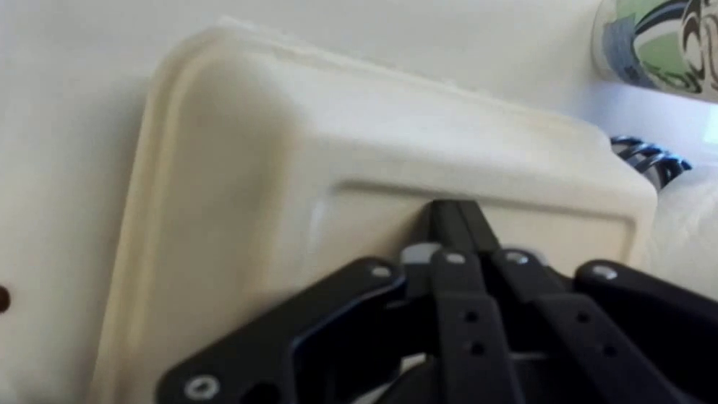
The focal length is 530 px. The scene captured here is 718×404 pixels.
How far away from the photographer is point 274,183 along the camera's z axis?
140 millimetres

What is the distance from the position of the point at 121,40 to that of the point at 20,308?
0.097 meters

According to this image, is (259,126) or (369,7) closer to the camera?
(259,126)

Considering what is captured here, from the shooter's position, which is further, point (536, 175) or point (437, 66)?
point (437, 66)

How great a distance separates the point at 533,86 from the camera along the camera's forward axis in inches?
11.36

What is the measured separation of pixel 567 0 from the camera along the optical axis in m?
0.285

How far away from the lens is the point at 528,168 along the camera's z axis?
0.179 m

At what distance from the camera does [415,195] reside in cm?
16.2

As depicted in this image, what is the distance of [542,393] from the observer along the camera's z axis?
0.089 meters

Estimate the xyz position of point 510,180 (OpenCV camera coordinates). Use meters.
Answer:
(0.050, -0.007, 0.175)

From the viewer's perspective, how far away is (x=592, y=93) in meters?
0.319

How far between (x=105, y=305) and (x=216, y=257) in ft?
0.242

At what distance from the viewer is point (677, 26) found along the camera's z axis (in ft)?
0.871

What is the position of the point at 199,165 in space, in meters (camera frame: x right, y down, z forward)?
(-0.046, -0.010, 0.150)

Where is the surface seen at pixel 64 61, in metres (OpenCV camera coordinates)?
(-0.094, -0.045, 0.166)

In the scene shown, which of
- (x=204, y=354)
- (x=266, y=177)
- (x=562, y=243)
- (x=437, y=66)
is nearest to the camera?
(x=204, y=354)

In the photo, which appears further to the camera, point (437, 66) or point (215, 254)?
point (437, 66)

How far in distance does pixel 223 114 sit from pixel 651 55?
241mm

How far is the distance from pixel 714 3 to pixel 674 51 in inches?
1.06

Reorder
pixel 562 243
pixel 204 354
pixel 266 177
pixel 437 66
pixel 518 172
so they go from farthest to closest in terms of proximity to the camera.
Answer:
pixel 437 66
pixel 562 243
pixel 518 172
pixel 266 177
pixel 204 354

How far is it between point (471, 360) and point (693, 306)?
0.179 feet

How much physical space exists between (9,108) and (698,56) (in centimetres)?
29.6

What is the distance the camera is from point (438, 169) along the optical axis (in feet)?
0.528
